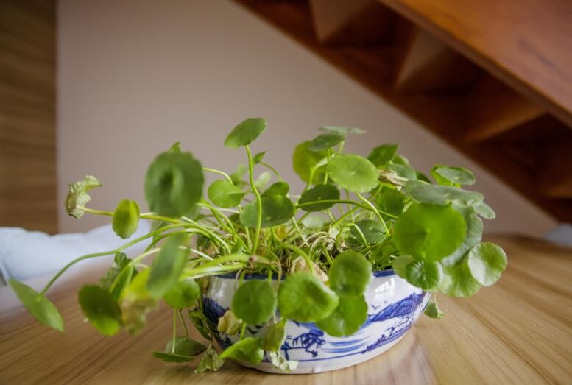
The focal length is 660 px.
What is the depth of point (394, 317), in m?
0.62
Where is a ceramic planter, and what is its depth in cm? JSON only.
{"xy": [321, 345], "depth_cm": 59.0}
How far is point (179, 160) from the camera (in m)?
0.49
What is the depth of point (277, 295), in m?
0.53
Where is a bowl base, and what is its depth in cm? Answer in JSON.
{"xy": [321, 364], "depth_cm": 60.4}
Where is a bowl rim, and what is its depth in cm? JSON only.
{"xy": [274, 277], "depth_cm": 59.6}
